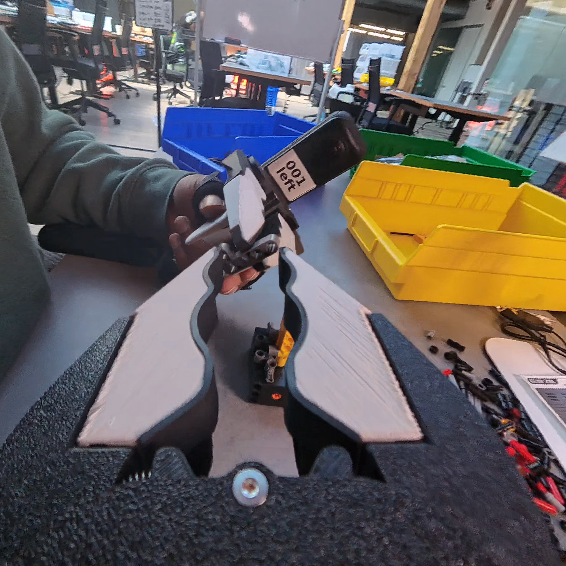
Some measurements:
* **lens-to-point (328,76) distance:** 2.3 m
* **lens-to-point (555,302) distance:** 0.4 m
* **lens-to-point (497,102) distance:** 5.2 m
* **lens-to-point (266,76) distance:** 2.5 m
* **lens-to-point (8,24) distance:** 2.4 m
* **lens-to-point (155,303) distance:** 0.1 m
* **Euclidean point (497,102)–point (196,365):** 6.7 m
